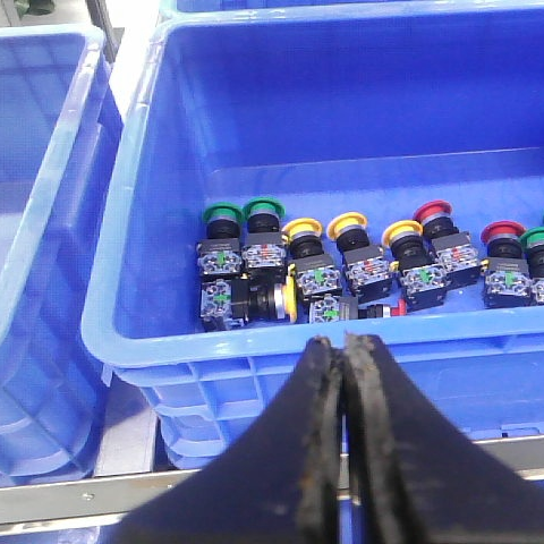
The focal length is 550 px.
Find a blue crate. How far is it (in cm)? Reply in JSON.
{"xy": [51, 226], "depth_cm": 32.9}
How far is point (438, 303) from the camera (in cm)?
46.9
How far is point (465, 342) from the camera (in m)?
0.290
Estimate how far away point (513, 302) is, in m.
0.451
